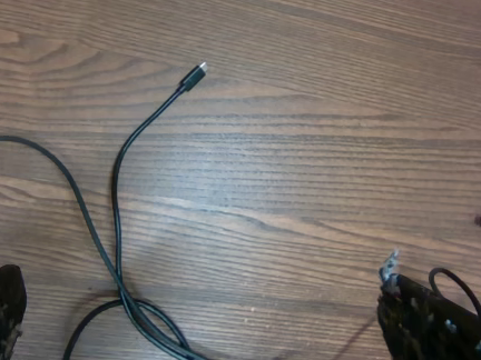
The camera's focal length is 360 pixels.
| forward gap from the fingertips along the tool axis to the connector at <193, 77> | 26.2 cm |
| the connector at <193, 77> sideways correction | Left: 1.4 cm |
